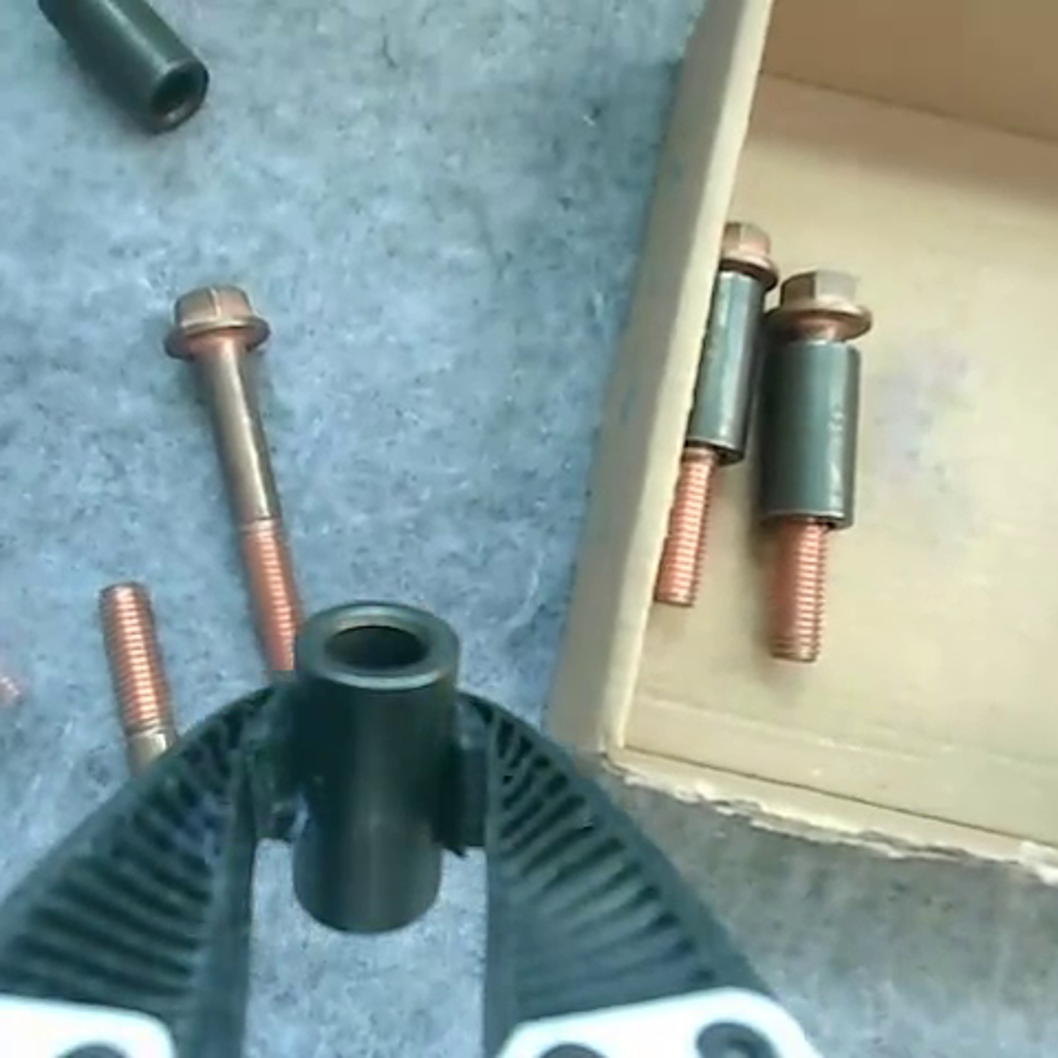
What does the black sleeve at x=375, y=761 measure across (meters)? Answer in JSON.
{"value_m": 0.019}

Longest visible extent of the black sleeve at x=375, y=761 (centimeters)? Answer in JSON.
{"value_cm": 4.0}

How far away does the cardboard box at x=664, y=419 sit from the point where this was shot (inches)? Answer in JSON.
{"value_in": 6.0}

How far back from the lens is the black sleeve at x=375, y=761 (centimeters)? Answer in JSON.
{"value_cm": 11.0}

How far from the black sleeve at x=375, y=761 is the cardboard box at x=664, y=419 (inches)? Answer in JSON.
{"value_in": 2.9}

